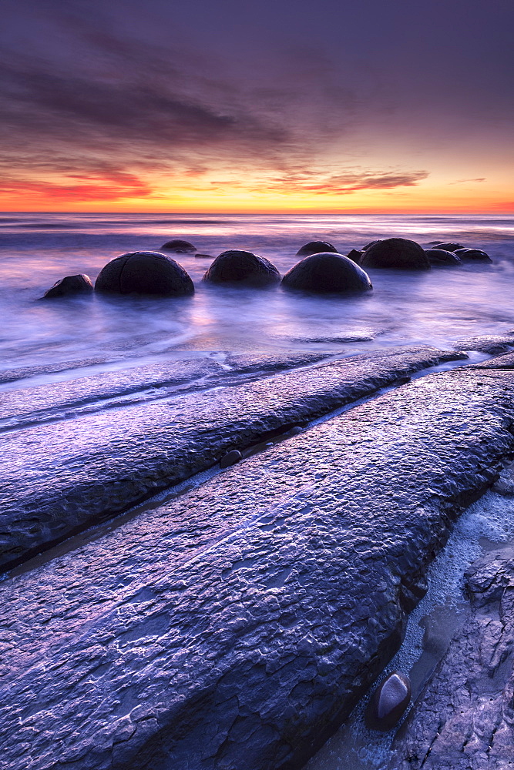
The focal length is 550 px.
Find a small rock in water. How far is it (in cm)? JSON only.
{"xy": [388, 702], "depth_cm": 140.1}
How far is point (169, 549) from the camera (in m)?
1.674
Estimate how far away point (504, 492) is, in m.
1.985
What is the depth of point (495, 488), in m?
1.996
